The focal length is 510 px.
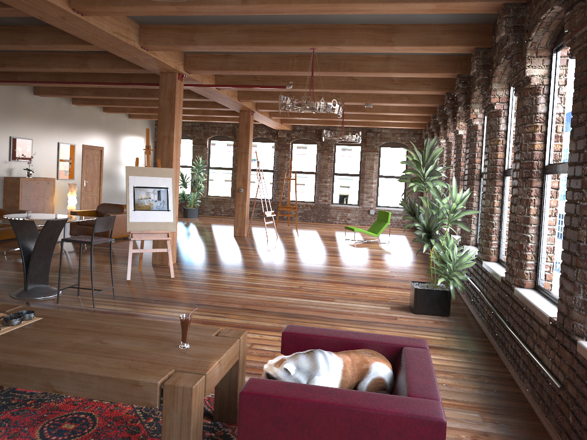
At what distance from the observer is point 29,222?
6070mm

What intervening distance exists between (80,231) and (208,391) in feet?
30.1

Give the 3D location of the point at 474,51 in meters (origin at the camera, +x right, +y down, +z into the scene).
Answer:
(2.09, -1.67, 5.84)

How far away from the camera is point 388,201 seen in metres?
16.7

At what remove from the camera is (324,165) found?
1692cm

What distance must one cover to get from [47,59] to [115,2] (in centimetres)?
415

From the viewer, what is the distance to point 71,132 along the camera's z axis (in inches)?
523

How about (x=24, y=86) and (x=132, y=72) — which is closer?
(x=132, y=72)

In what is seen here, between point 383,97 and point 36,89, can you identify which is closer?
point 383,97

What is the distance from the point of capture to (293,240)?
12313mm

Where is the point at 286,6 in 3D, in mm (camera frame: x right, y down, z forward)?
(-62, -1784, 4767)

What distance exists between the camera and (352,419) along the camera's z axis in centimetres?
208

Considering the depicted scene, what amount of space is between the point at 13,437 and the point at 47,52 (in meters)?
7.22

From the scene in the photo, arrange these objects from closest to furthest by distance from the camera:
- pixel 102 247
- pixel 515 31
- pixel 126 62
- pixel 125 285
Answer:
pixel 515 31
pixel 125 285
pixel 126 62
pixel 102 247

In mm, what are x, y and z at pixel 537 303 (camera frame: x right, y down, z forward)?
(1806, 791, 3760)

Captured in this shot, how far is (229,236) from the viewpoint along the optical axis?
486 inches

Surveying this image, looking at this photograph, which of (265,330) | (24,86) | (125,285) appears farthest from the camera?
(24,86)

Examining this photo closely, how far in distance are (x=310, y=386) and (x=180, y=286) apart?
4.74m

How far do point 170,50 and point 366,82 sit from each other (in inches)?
143

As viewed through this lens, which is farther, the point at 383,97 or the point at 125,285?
the point at 383,97

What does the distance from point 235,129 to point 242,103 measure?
6232 millimetres

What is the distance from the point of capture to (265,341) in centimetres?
468

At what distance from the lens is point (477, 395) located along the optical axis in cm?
373
